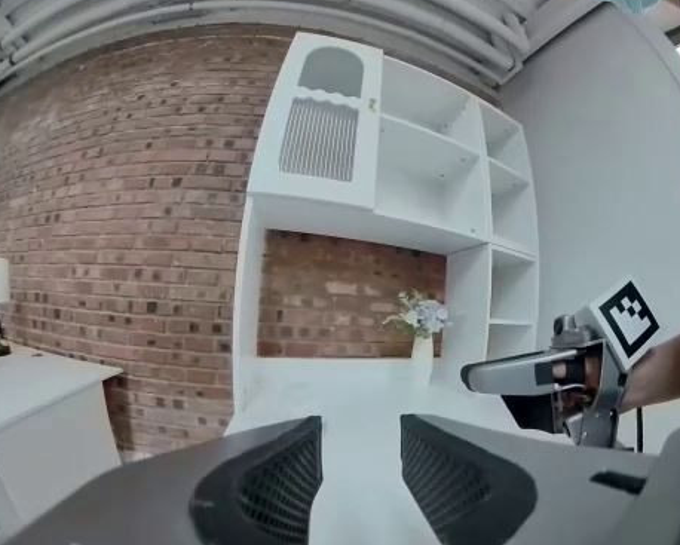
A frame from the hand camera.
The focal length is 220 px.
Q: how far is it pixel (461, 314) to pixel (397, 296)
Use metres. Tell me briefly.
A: In the real scene, pixel (461, 314) and pixel (397, 296) are separated by 0.264 m, point to point.
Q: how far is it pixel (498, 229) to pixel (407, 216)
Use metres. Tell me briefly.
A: In the real scene, pixel (498, 229) and pixel (407, 216) are separated by 0.616 m, point to point.
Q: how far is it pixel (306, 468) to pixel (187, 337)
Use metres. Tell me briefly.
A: In the real scene, pixel (306, 468) and pixel (187, 337) are separated by 0.847 m, point to point.
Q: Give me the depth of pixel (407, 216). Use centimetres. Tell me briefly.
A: Along the camera's viewing axis, pixel (407, 216) is 59.4 cm out.
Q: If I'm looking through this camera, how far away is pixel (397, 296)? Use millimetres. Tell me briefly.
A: The z-distance from the camera to pixel (397, 296) is 891 mm.
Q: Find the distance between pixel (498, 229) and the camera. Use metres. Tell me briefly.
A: Pixel (498, 229) appears at a camera distance of 0.892 m.
